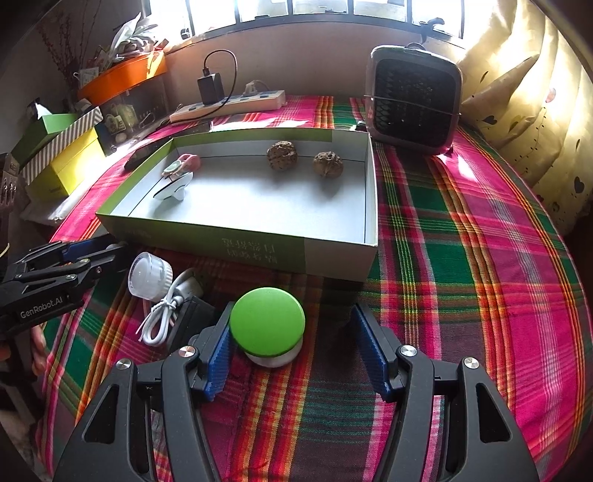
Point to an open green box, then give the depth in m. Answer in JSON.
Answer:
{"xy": [259, 248], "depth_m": 0.129}

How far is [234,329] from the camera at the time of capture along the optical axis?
0.092 meters

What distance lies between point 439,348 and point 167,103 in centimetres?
77.6

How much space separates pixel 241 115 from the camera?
359mm

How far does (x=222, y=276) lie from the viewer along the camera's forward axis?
144mm

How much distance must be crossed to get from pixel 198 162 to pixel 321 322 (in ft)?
0.713

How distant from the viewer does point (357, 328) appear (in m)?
0.106

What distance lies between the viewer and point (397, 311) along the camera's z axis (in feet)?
0.398

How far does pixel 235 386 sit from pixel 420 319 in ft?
0.365

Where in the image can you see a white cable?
[159,319]

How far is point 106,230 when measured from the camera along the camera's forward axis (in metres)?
0.193

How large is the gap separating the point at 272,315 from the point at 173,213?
0.153m

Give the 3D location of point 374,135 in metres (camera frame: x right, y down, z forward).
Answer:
(0.099, -0.139, 0.246)

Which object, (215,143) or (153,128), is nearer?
(215,143)

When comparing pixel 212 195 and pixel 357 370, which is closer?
pixel 357 370

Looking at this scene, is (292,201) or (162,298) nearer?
(162,298)

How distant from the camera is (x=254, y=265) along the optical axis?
147mm

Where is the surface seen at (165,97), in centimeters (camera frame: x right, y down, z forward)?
(-37.9, -44.3, 47.9)

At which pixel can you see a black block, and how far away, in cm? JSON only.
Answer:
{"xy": [189, 323], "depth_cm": 10.0}

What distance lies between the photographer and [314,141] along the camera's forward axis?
0.697 feet
